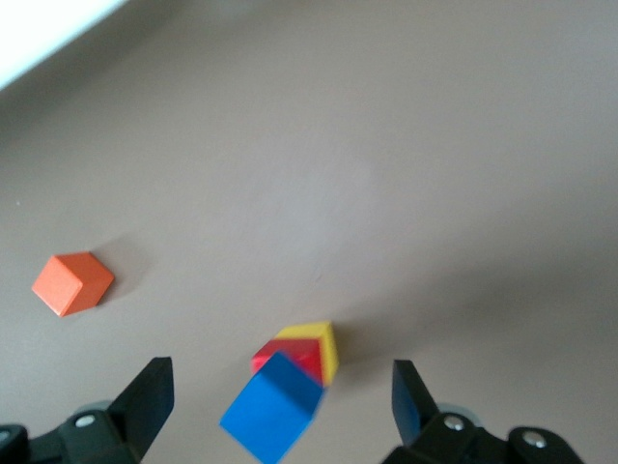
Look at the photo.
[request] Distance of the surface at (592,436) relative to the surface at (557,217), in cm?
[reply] 20.3 centimeters
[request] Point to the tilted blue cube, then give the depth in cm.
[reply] (271,406), 23.8 centimeters
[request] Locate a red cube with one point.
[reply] (289,354)
